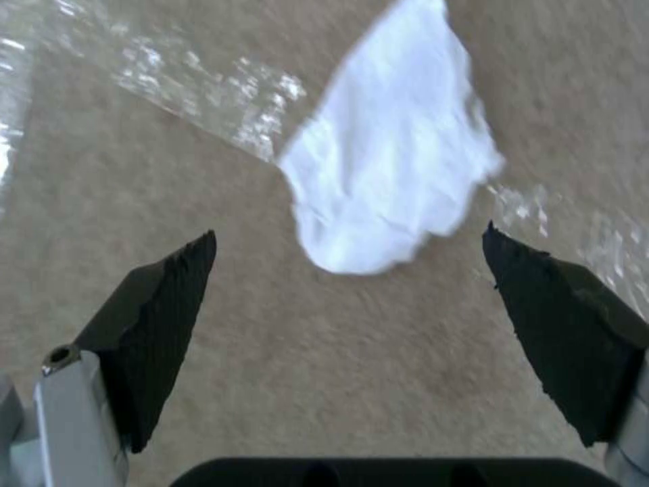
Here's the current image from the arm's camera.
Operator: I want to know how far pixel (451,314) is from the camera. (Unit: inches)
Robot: 6.8
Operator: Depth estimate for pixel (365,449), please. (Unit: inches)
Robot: 7.2
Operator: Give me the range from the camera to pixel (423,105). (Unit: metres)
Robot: 0.167
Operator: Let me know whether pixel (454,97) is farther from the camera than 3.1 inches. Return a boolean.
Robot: True
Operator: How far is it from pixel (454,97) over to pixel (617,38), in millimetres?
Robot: 80
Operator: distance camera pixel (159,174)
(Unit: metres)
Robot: 0.221
